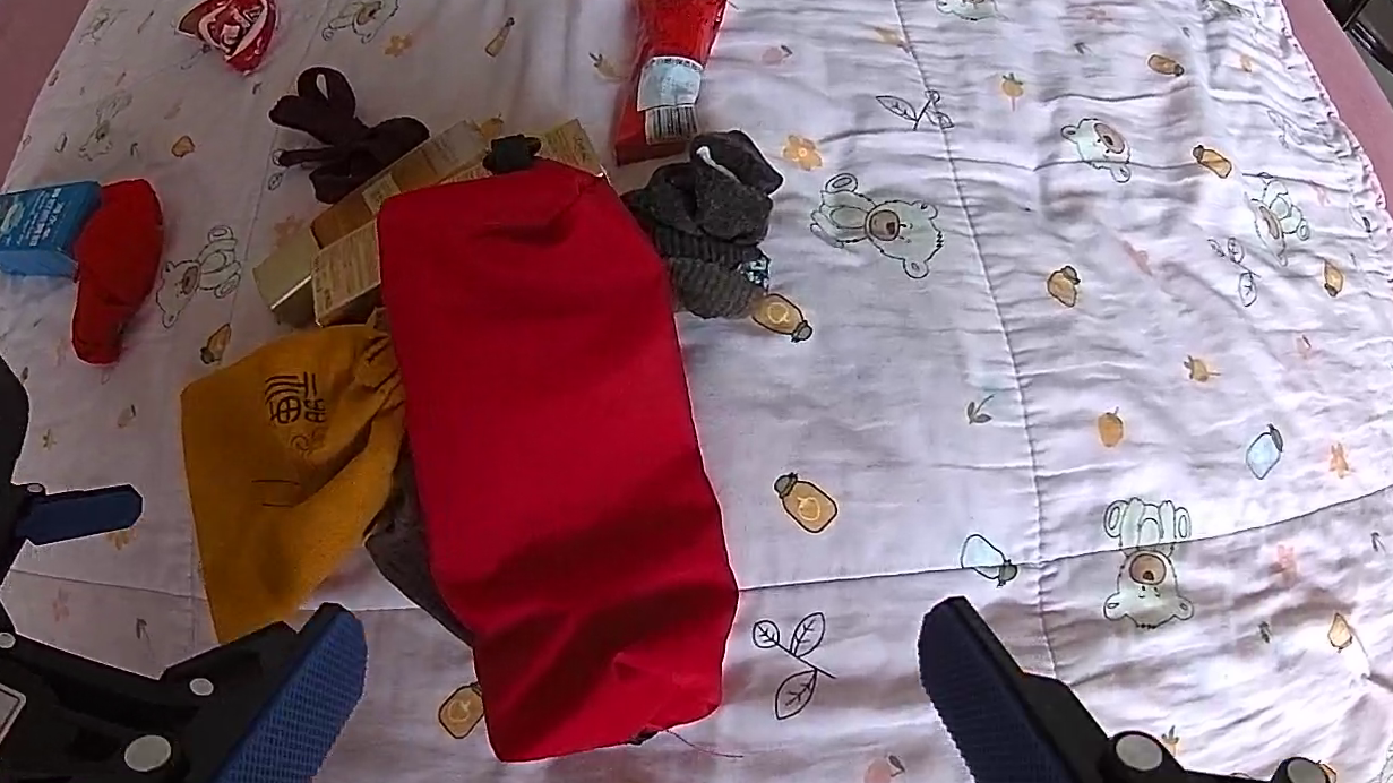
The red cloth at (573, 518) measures 3.7 in across.
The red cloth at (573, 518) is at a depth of 8.6 in.
